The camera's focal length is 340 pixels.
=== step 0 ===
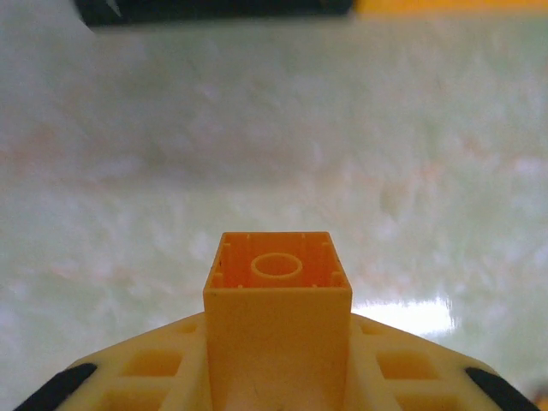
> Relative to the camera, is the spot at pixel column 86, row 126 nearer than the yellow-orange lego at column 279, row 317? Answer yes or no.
no
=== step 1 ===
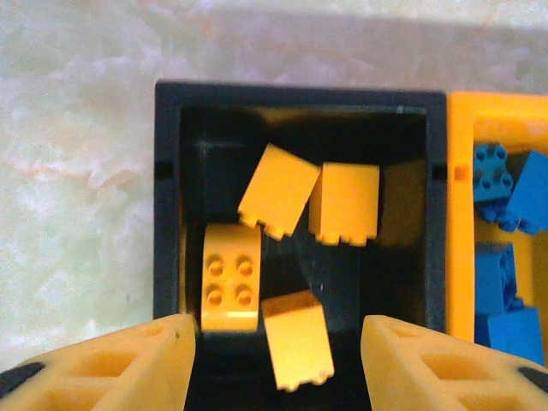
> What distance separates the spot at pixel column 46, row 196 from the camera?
From the look of it, the spot at pixel column 46, row 196 is 7.8 inches from the camera.
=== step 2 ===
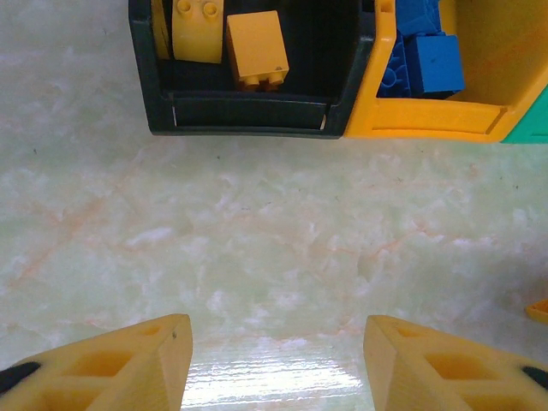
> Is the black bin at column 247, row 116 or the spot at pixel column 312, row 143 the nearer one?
Looking at the black bin at column 247, row 116 and the spot at pixel column 312, row 143, the camera sits closer to the black bin at column 247, row 116.
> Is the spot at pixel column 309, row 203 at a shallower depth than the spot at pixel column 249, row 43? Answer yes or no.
no
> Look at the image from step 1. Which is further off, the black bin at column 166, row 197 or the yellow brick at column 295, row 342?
Checking the black bin at column 166, row 197 against the yellow brick at column 295, row 342, the farther from the camera turns out to be the yellow brick.
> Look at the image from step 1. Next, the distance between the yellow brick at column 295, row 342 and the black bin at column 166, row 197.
In the real scene, the yellow brick at column 295, row 342 and the black bin at column 166, row 197 are separated by 4.1 inches, point to point.
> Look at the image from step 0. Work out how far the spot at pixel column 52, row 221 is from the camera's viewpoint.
The range from the camera to the spot at pixel column 52, row 221 is 7.1 inches.
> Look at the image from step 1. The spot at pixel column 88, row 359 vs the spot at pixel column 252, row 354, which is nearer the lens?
Looking at the spot at pixel column 88, row 359 and the spot at pixel column 252, row 354, what sits nearer the lens is the spot at pixel column 88, row 359.
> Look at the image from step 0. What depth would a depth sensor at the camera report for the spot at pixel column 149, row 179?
In camera coordinates, the spot at pixel column 149, row 179 has a depth of 7.2 inches.
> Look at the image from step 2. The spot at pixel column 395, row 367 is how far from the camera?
The camera sees the spot at pixel column 395, row 367 at a depth of 2.8 inches.
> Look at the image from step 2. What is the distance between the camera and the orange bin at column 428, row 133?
The distance from the camera to the orange bin at column 428, row 133 comes out to 8.9 inches.
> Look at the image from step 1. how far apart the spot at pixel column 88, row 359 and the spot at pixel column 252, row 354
The direct distance between the spot at pixel column 88, row 359 and the spot at pixel column 252, row 354 works out to 6.1 inches.
